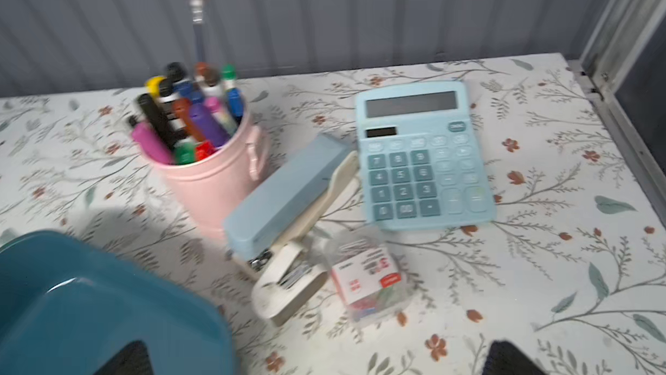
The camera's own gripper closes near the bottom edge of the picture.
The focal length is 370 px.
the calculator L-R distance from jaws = right by 3.6 in
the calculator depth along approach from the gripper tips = 10.0 in
